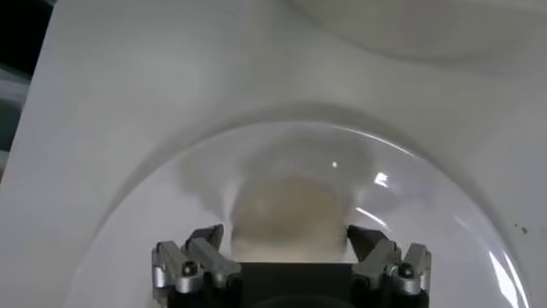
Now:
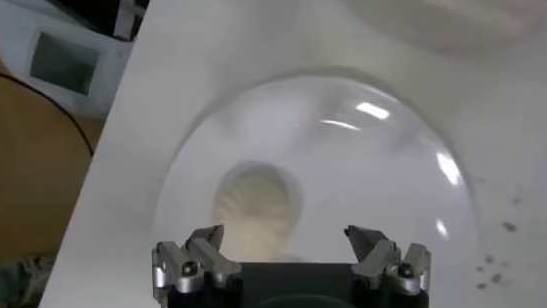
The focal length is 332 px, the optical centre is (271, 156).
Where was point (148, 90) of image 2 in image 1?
[46, 168]
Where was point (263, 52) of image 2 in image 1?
[196, 95]
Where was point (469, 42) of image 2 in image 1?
[470, 44]
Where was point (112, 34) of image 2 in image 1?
hidden
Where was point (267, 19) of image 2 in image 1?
[197, 52]
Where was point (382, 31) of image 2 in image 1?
[352, 46]
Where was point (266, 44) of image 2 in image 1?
[199, 84]
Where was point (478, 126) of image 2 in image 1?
[503, 154]
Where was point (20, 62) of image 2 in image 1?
out of view
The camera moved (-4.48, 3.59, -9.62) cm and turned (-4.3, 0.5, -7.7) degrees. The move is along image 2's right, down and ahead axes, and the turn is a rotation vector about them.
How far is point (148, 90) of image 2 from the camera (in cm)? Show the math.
Same point in image 1: (46, 168)
Lens distortion: small
With the camera's turn undone = (46, 168) rotated by (4.3, -0.5, 7.7) degrees = (43, 112)
Parallax in x = 43 - 148 = -105 px
Pixels from centre = 43 - 271 = -228 px
Depth = (focal length * move right - pixels from centre * move ahead) / parallax = (332 * (-4.48) - (-228) * (-9.62)) / (-105) = (-1487.36 - 2193.36) / (-105) = -3680.72 / (-105) = 35.1 cm
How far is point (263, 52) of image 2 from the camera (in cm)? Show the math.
Same point in image 1: (196, 95)
Lens distortion: small
With the camera's turn undone = (196, 95) rotated by (4.3, -0.5, 7.7) degrees = (202, 59)
Parallax in x = 202 - 263 = -61 px
Pixels from centre = 202 - 271 = -69 px
Depth = (focal length * move right - pixels from centre * move ahead) / parallax = (332 * (-4.48) - (-69) * (-9.62)) / (-61) = (-1487.36 - 663.78) / (-61) = -2151.14 / (-61) = 35.3 cm
